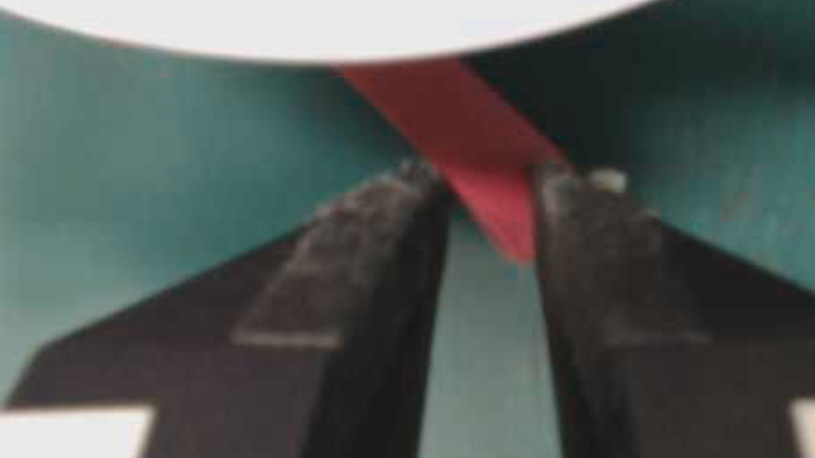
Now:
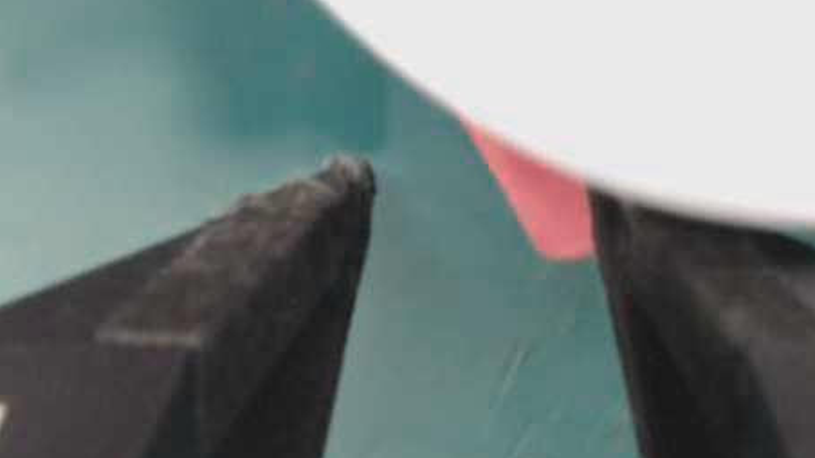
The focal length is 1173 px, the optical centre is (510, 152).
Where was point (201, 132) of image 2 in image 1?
[132, 235]
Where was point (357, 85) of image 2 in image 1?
[264, 128]
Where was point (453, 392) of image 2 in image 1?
[508, 407]
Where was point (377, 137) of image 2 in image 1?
[308, 172]
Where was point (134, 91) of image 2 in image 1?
[50, 219]
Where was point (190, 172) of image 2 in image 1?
[139, 279]
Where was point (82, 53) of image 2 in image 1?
out of view
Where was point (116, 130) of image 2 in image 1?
[50, 265]
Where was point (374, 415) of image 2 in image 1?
out of view
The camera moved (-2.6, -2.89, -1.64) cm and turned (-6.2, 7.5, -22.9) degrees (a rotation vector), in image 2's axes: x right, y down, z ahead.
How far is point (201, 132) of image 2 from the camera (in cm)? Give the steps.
Same point in image 1: (132, 235)
Lens distortion: small
With the camera's turn undone = (132, 235) rotated by (6.2, -7.5, 22.9) degrees = (-22, -82)
Shift in x = -22 - 201 = -223 px
Pixels from centre = -22 - 510 = -532 px
Depth = (focal length * move right - pixels from centre * move ahead) / shift = (1173 * (-2.6) - (-532) * (-1.64)) / (-223) = (-3049.8 - 872.48) / (-223) = -3922.28 / (-223) = 17.6 cm
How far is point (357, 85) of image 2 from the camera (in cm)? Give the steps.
Same point in image 1: (264, 128)
Lens distortion: small
With the camera's turn undone = (264, 128) rotated by (6.2, -7.5, 22.9) degrees = (154, -130)
Shift in y = -130 - 85 = -215 px
Pixels from centre = -130 - 152 = -282 px
Depth = (focal length * move down - pixels from centre * move ahead) / shift = (1173 * (-2.89) - (-282) * (-1.64)) / (-215) = (-3389.97 - 462.48) / (-215) = -3852.45 / (-215) = 17.9 cm
